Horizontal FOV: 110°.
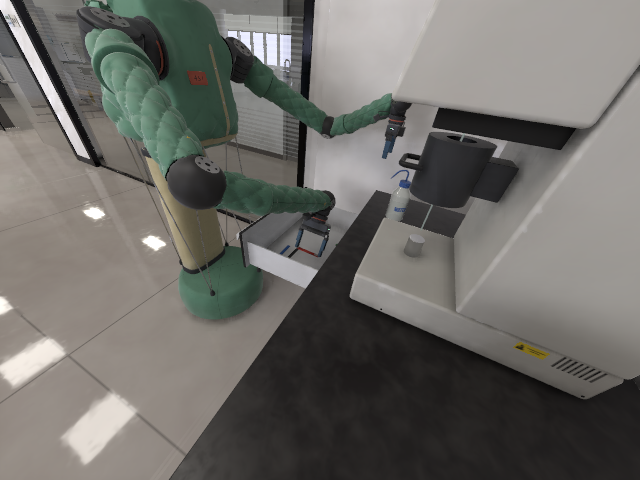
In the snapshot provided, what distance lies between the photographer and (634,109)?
0.782 feet

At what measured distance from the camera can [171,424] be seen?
100.4cm

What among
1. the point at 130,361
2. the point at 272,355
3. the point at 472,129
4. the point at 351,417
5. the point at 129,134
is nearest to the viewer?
the point at 472,129

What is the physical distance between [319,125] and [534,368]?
49.85 inches

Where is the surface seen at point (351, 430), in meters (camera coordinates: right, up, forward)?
(0.053, -0.319, 0.376)

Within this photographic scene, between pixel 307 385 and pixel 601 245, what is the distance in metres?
0.502

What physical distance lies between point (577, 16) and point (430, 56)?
132 millimetres

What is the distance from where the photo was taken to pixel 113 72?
0.526 metres

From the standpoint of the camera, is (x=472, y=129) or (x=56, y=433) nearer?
(x=472, y=129)

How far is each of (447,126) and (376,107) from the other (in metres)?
0.739

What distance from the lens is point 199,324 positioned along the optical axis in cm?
139.2

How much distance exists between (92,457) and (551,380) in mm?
1564

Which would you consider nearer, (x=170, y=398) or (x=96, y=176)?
(x=170, y=398)

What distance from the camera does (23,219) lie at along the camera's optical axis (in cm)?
201.5

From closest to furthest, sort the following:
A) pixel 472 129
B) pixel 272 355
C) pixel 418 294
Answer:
1. pixel 472 129
2. pixel 272 355
3. pixel 418 294

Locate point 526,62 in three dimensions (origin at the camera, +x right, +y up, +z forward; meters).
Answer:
(0.234, 0.201, 0.254)

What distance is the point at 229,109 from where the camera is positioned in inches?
37.37

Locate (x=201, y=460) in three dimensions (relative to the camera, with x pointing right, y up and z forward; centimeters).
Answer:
(-17.4, -32.5, 33.0)

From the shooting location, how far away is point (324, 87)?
128.3 centimetres

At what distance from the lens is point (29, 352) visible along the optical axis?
1175mm

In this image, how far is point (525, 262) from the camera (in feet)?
1.180

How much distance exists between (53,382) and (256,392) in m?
1.415

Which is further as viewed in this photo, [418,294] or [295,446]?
[418,294]
